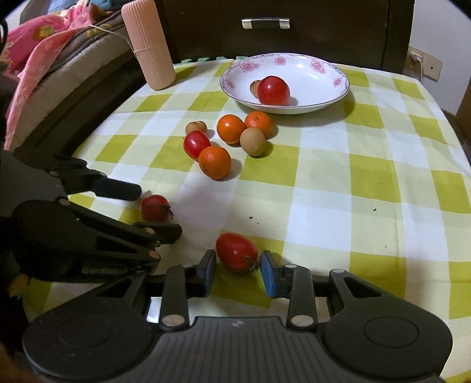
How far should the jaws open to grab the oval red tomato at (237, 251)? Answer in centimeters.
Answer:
2.9 cm
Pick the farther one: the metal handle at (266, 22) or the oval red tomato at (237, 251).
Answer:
The metal handle
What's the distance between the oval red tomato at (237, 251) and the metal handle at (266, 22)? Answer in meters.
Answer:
0.393 m
